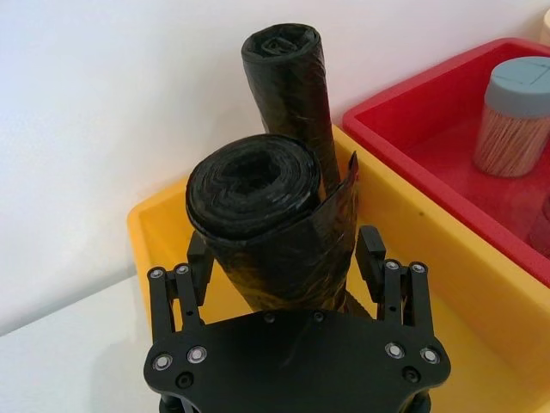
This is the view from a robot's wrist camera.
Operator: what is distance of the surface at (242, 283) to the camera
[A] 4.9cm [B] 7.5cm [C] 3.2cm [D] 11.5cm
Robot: [D] 11.5cm
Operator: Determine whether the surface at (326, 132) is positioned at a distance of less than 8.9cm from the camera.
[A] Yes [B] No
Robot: [B] No
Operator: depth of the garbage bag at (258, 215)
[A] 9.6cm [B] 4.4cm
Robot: [A] 9.6cm
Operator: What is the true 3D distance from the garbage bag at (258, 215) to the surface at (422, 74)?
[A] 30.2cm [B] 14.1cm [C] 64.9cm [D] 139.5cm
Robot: [A] 30.2cm
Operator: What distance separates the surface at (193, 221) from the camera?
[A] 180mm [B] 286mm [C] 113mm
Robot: [C] 113mm
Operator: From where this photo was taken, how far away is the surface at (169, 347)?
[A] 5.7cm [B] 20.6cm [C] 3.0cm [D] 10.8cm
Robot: [D] 10.8cm
